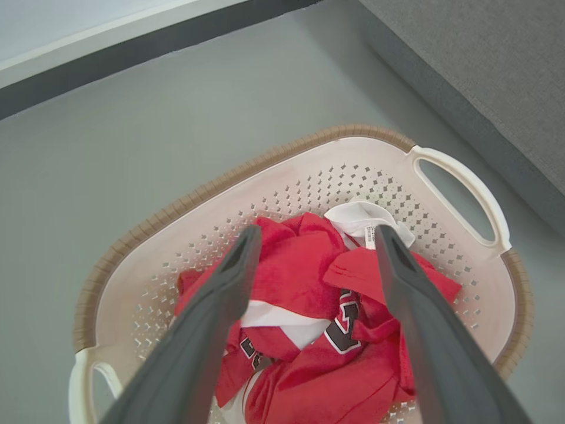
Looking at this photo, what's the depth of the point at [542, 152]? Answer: Approximately 27 centimeters
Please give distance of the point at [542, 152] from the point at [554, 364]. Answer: Approximately 27 centimeters
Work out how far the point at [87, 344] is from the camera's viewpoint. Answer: Approximately 18 centimeters
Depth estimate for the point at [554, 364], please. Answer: Approximately 31 centimeters
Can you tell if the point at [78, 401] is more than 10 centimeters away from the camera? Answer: Yes
